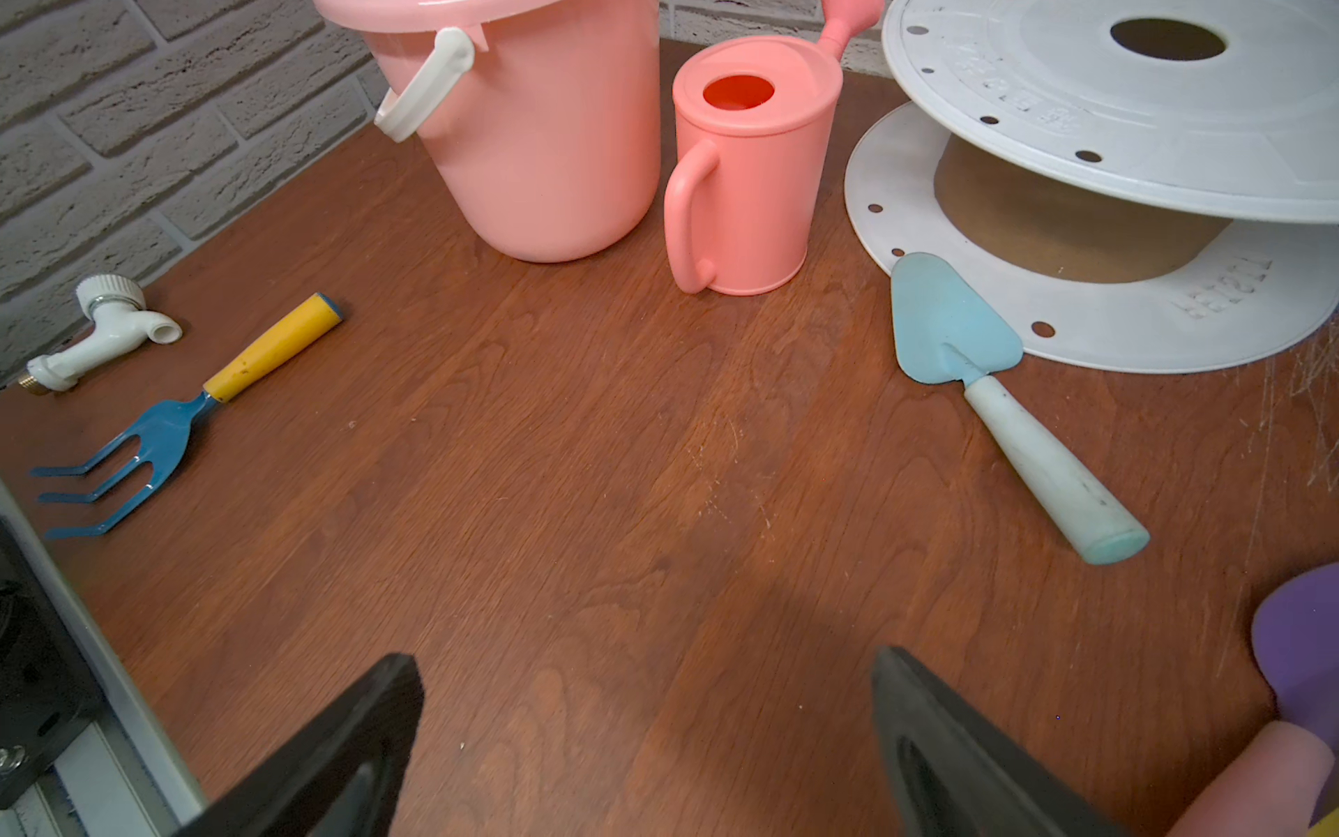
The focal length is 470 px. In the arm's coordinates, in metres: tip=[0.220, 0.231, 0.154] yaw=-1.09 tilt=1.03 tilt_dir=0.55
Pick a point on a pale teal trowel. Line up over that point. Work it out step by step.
Pale teal trowel: at (955, 341)
Where the gripper would land: (688, 710)
Offset right in the image ≈ 0.174 m
Offset up in the image ≈ 0.184 m
Image right, in the arm's axes = (cos(yaw), sin(yaw)) = (cos(-1.09), sin(-1.09)) = (0.462, -0.887)
Image up, in the arm's axes = (-sin(yaw), cos(yaw)) = (0.887, 0.462)
Move = offset right * image right + offset up * image up = 0.174 * (0.462, -0.887) + 0.184 * (0.887, 0.462) = (0.244, -0.069) m
Goal = tip + move = (0.220, 0.231) + (0.244, -0.069) = (0.464, 0.162) m
Length of the move = sqrt(0.244^2 + (-0.069)^2) = 0.254 m
Lined up before moving (within 0.02 m)? 0.254 >= 0.02, so no
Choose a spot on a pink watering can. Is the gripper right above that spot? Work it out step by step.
Pink watering can: at (755, 88)
Where the gripper would land: (688, 710)
Offset right in the image ≈ 0.056 m
Offset up in the image ≈ 0.287 m
Image right, in the arm's axes = (cos(yaw), sin(yaw)) = (cos(-1.09), sin(-1.09)) = (0.462, -0.887)
Image up, in the arm's axes = (-sin(yaw), cos(yaw)) = (0.887, 0.462)
Move = offset right * image right + offset up * image up = 0.056 * (0.462, -0.887) + 0.287 * (0.887, 0.462) = (0.280, 0.083) m
Goal = tip + move = (0.220, 0.231) + (0.280, 0.083) = (0.500, 0.314) m
Length of the move = sqrt(0.280^2 + 0.083^2) = 0.292 m
Lined up (within 0.02 m)? 0.292 >= 0.02, so no
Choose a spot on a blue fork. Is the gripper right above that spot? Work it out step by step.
Blue fork: at (160, 428)
Where the gripper would land: (688, 710)
Offset right in the image ≈ -0.373 m
Offset up in the image ≈ 0.162 m
Image right, in the arm's axes = (cos(yaw), sin(yaw)) = (cos(-1.09), sin(-1.09)) = (0.462, -0.887)
Image up, in the arm's axes = (-sin(yaw), cos(yaw)) = (0.887, 0.462)
Move = offset right * image right + offset up * image up = -0.373 * (0.462, -0.887) + 0.162 * (0.887, 0.462) = (-0.029, 0.406) m
Goal = tip + move = (0.220, 0.231) + (-0.029, 0.406) = (0.191, 0.637) m
Length of the move = sqrt((-0.029)^2 + 0.406^2) = 0.407 m
Lined up (within 0.02 m)? 0.407 >= 0.02, so no
